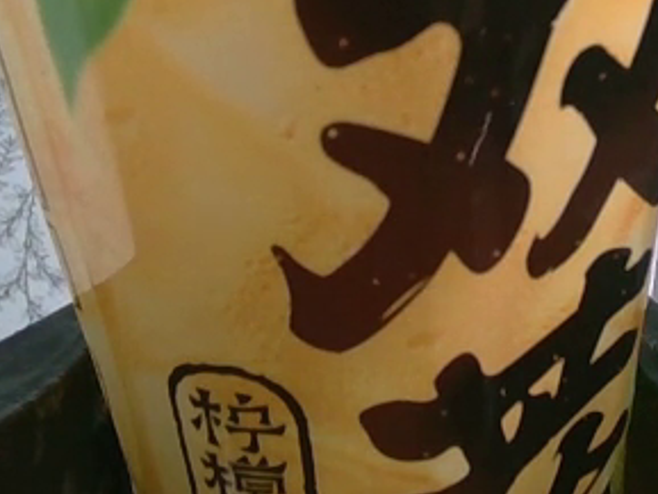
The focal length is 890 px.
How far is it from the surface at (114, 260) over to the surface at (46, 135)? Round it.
1 cm
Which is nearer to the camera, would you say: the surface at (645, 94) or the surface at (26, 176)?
the surface at (645, 94)
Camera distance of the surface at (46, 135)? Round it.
6 cm
